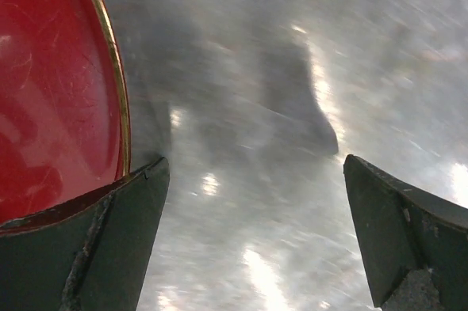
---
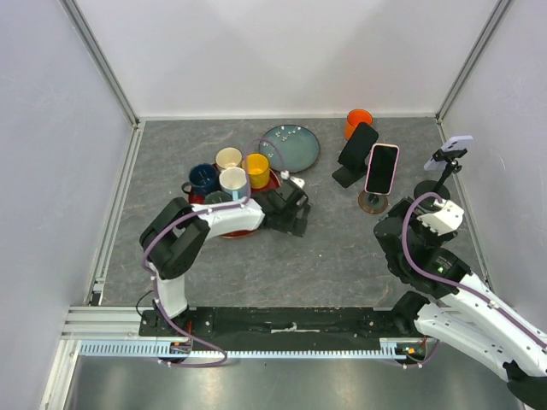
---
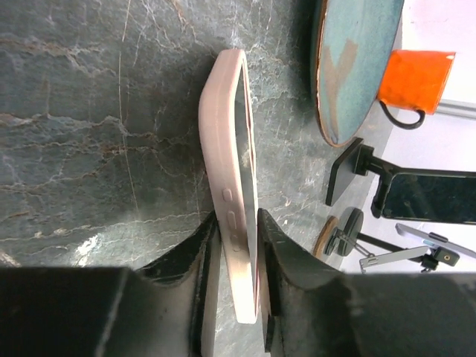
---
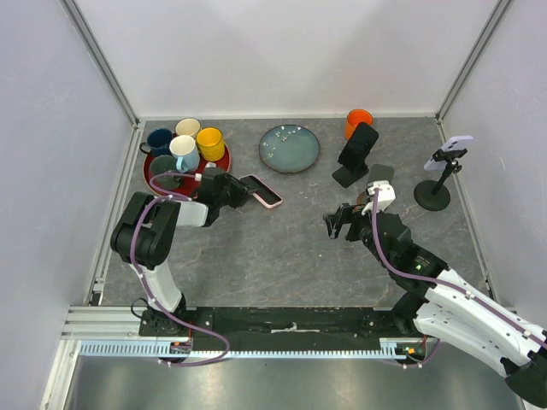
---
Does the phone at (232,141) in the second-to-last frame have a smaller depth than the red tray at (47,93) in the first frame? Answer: Yes
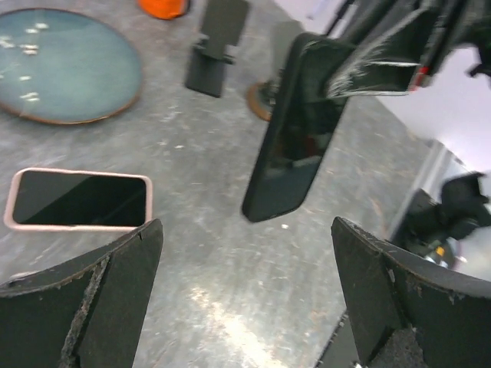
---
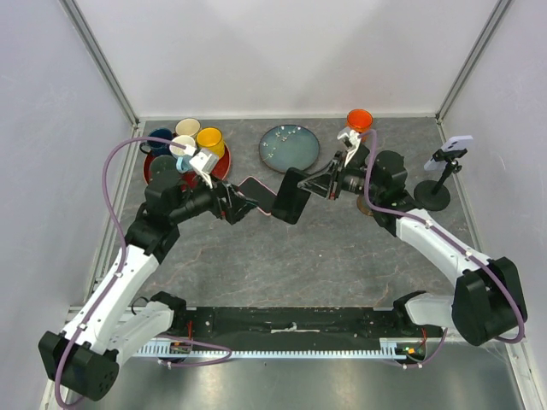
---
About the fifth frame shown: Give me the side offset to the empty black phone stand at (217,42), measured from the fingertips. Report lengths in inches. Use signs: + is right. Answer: -1.9
